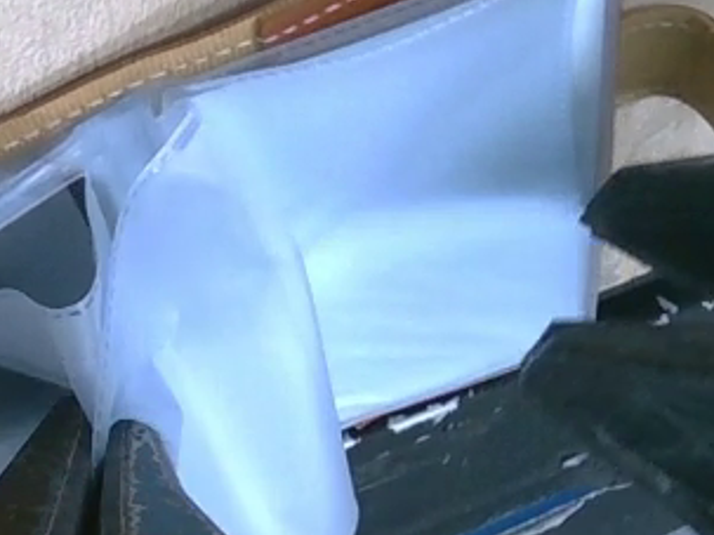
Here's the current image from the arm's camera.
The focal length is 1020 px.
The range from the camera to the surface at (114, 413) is 147 millimetres.
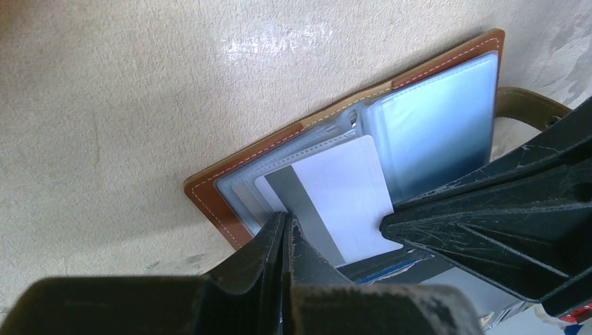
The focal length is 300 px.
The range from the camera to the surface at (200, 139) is 117 millimetres.
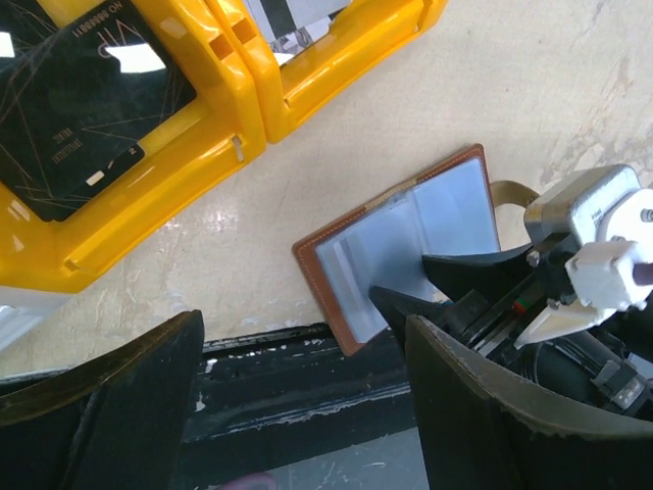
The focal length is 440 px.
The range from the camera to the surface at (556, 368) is 206 millimetres.
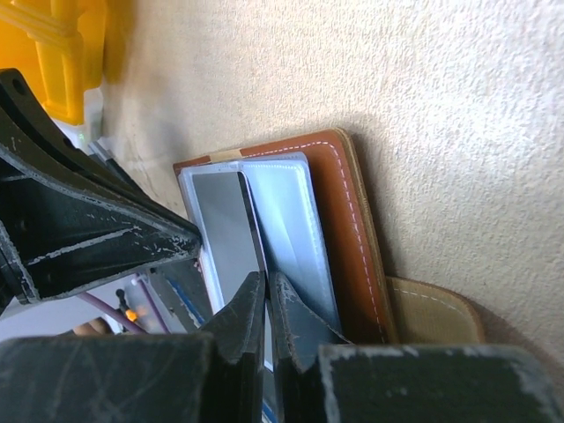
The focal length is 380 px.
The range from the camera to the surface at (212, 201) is 172 millimetres.
